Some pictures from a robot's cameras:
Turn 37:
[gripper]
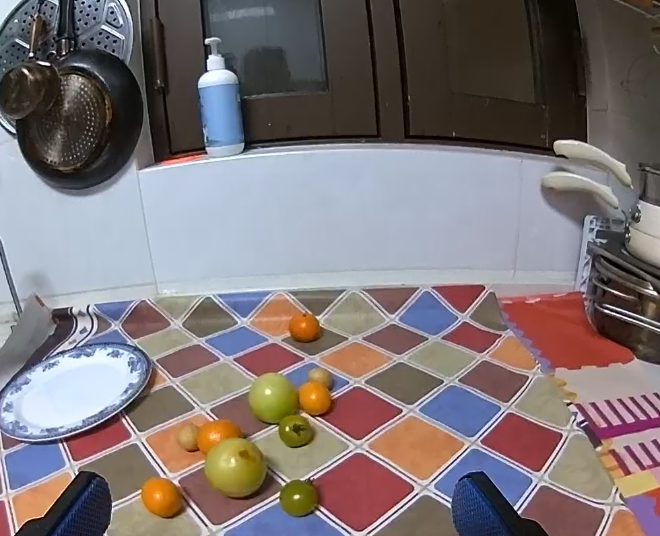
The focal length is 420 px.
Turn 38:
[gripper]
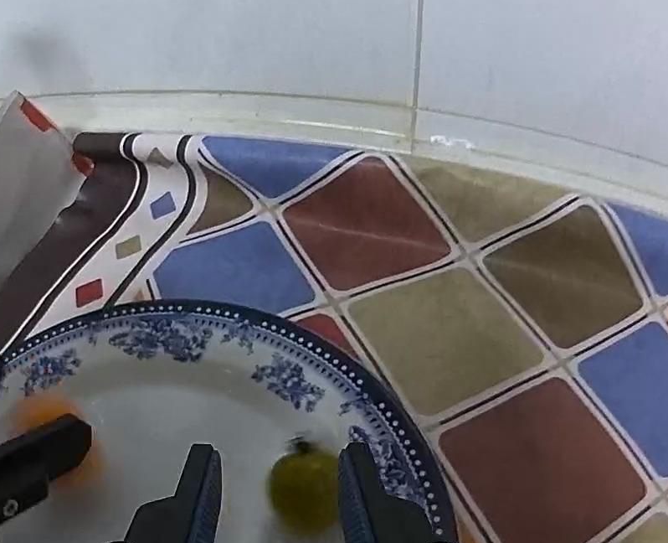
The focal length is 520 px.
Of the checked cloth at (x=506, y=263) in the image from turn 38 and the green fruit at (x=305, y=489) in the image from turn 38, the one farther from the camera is the checked cloth.
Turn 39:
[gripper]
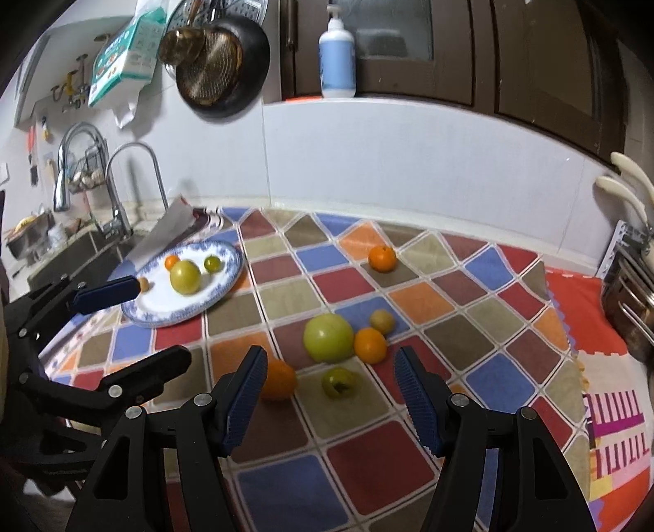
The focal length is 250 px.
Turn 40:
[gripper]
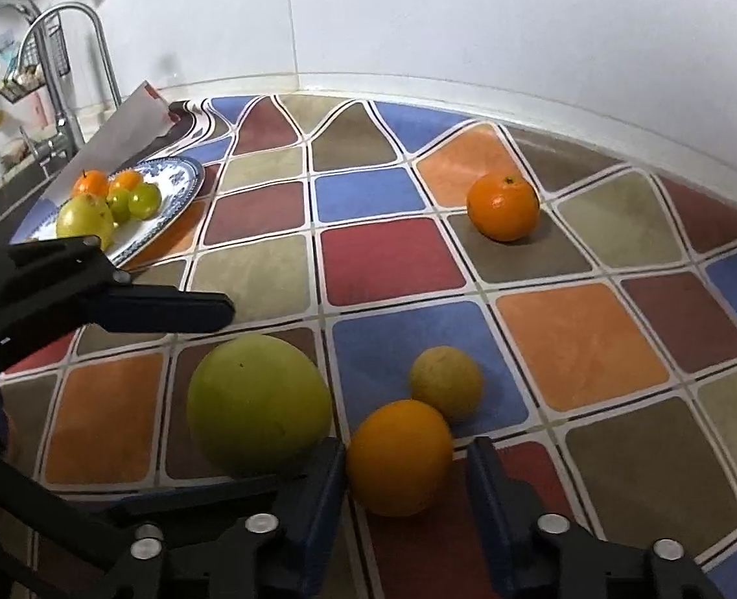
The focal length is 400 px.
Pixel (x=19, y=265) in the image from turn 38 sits two hundred sixty-one millimetres from the camera.
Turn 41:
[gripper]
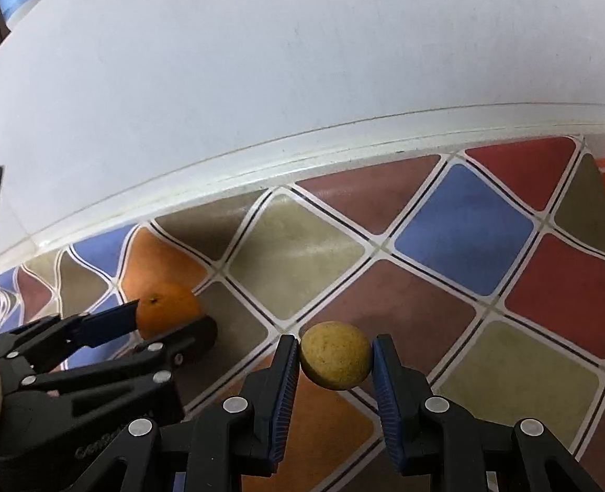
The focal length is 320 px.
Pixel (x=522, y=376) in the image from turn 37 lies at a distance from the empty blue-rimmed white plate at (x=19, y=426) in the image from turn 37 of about five hundred ninety-seven millimetres.
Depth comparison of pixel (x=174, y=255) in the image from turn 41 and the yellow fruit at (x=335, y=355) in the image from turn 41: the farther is pixel (x=174, y=255) in the image from turn 41.
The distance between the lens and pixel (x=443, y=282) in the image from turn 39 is three hundred forty-six millimetres.
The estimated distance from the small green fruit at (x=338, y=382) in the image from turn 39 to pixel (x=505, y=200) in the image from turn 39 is three hundred ninety millimetres.
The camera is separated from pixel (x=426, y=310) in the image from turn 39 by two hundred ninety-nine millimetres.
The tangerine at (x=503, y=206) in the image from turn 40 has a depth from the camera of two hundred three millimetres.
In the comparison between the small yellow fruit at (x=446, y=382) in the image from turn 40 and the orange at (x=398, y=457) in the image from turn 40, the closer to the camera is the orange.
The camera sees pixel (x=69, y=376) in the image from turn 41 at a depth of ninety-five millimetres.
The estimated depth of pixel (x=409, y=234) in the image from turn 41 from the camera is one hundred eighty-six millimetres.
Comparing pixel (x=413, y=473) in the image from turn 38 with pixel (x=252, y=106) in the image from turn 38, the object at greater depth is pixel (x=252, y=106) in the image from turn 38.
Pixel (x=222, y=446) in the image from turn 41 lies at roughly sixty-two millimetres from the camera.
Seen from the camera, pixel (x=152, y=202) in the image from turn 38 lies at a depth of two hundred ninety-seven millimetres.
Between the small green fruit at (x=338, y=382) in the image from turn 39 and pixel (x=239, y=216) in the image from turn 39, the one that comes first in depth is the small green fruit at (x=338, y=382) in the image from turn 39.
